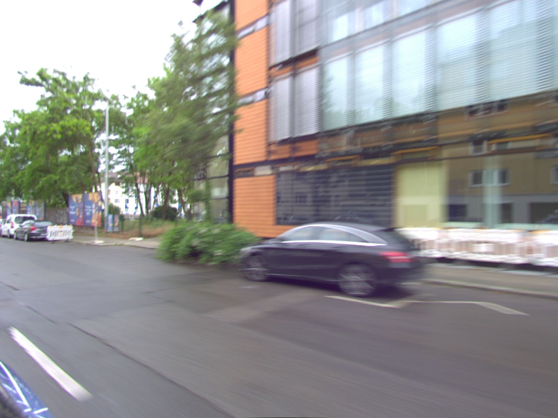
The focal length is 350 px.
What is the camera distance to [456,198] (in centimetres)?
1101

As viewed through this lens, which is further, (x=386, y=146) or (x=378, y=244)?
(x=386, y=146)

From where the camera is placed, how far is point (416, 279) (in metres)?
6.18

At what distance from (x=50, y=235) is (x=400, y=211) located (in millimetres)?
20385

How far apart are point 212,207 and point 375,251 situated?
7.59 m

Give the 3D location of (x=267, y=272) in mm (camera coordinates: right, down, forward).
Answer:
(-264, 1408, 8001)

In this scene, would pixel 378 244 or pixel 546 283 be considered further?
pixel 546 283

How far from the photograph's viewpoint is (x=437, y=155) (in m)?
10.3

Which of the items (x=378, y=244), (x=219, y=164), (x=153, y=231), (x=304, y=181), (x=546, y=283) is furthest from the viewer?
(x=153, y=231)

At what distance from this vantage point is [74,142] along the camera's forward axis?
26.5 meters

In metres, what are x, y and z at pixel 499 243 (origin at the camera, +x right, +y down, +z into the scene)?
(5.81, 0.89, 9.02)

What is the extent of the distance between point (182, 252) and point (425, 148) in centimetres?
843

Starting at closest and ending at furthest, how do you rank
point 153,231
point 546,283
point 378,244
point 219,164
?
1. point 378,244
2. point 546,283
3. point 219,164
4. point 153,231

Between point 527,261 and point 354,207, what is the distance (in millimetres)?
5276

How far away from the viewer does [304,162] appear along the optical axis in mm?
13755

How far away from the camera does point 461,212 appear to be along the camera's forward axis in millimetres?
10873

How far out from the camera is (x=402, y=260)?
6.02 meters

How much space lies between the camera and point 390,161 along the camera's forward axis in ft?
37.5

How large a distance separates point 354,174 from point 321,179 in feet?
4.75

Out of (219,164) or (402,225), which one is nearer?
(402,225)

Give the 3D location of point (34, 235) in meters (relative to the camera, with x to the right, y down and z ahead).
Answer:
(-15.71, 1.64, 22.85)

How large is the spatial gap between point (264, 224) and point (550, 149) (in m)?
10.3

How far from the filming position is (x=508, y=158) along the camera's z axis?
9078 mm
